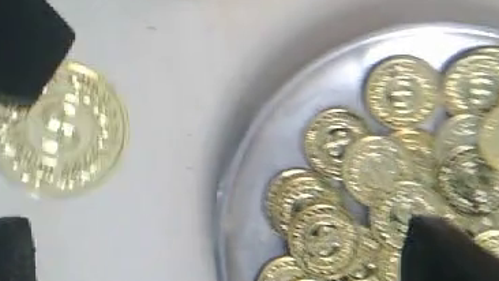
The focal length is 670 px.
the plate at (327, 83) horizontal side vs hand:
right
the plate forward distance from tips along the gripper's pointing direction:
7.9 inches
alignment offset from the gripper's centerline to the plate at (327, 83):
right by 2.3 inches, down by 1.7 inches
